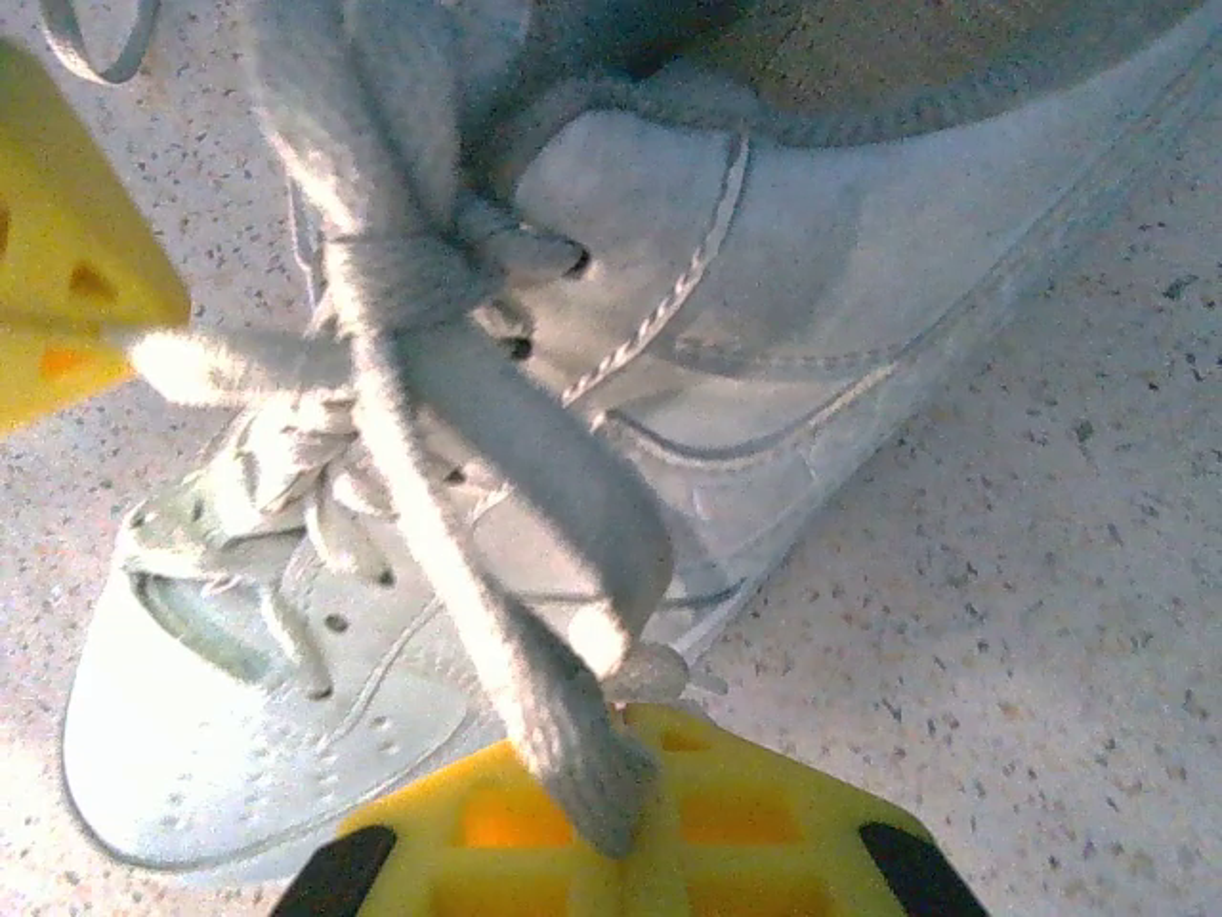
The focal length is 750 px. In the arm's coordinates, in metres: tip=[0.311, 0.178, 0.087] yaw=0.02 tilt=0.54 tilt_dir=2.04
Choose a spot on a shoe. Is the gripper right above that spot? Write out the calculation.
Shoe: pixel (774, 295)
Going straight down, the gripper lands at: (703, 636)
Offset right in the image: about 0.020 m
Offset up in the image: about 0.052 m
Image right, in the arm's axes = (cos(yaw), sin(yaw)) = (cos(0.02), sin(0.02)) = (1.000, 0.020)
Image up, in the arm's axes = (-sin(yaw), cos(yaw)) = (-0.020, 1.000)
Move = offset right * image right + offset up * image up = 0.020 * (1.000, 0.020) + 0.052 * (-0.020, 1.000) = (0.019, 0.052) m
New position = tip + move = (0.311, 0.178) + (0.019, 0.052) = (0.330, 0.230) m
Length of the move = sqrt(0.019^2 + 0.052^2) = 0.055 m
Lined up (within 0.02 m)? 0.055 >= 0.02, so no
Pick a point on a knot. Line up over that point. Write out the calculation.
Knot: pixel (409, 281)
Going straight down, the gripper lands at: (703, 636)
Offset right in the image: about -0.010 m
Offset up in the image: about 0.049 m
Image right, in the arm's axes = (cos(yaw), sin(yaw)) = (cos(0.02), sin(0.02)) = (1.000, 0.020)
Image up, in the arm's axes = (-sin(yaw), cos(yaw)) = (-0.020, 1.000)
Move = offset right * image right + offset up * image up = -0.010 * (1.000, 0.020) + 0.049 * (-0.020, 1.000) = (-0.011, 0.049) m
New position = tip + move = (0.311, 0.178) + (-0.011, 0.049) = (0.300, 0.227) m
Length of the move = sqrt((-0.011)^2 + 0.049^2) = 0.050 m
Lined up to begin with (within 0.02 m)? 0.050 >= 0.02, so no
